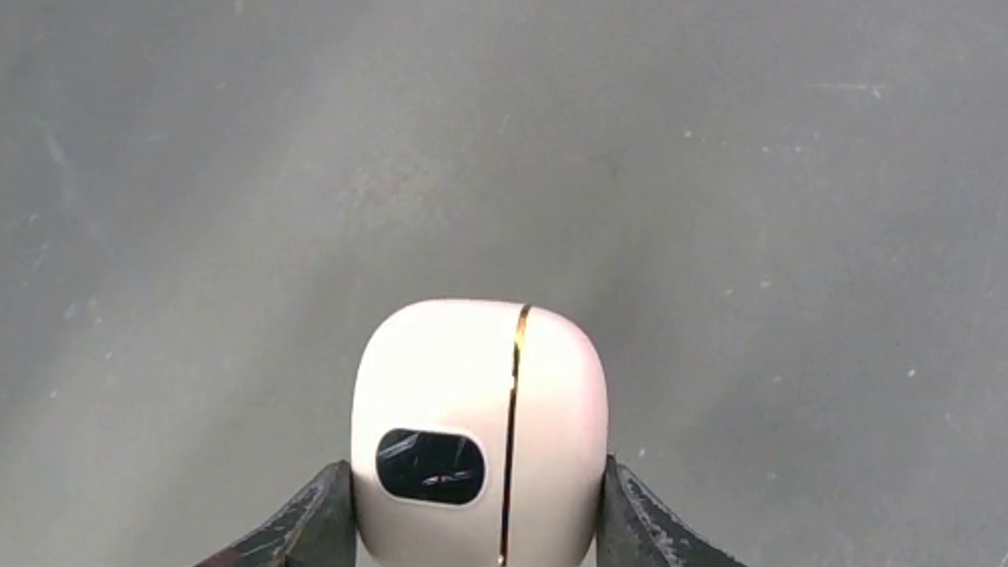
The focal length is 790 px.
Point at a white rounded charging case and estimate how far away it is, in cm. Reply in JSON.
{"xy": [478, 433], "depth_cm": 12.7}
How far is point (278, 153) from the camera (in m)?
0.273
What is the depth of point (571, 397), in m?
0.128
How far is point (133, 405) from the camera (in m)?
0.289
